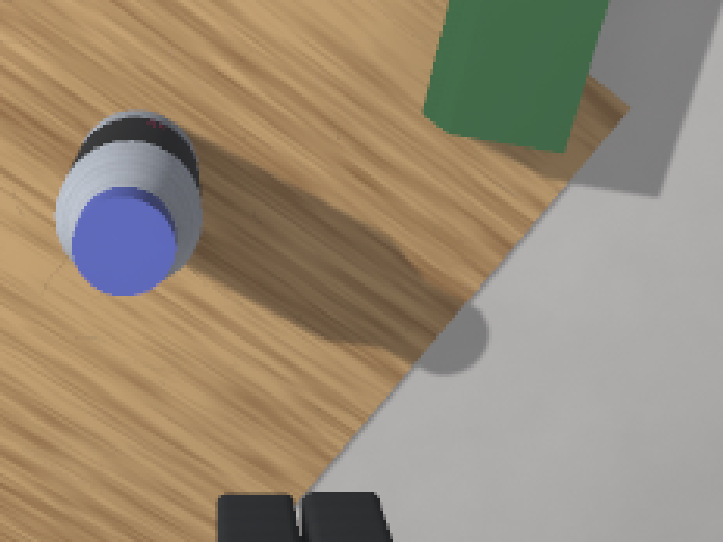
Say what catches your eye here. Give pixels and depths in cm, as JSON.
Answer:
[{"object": "bottle", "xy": [132, 204], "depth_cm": 26.8}]

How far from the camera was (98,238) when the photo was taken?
26.9 centimetres

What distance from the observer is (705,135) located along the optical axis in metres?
0.398

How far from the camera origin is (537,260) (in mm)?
403

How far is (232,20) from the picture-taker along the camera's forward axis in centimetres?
34.8

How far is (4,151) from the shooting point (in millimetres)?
348

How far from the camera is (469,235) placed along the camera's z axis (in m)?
0.392
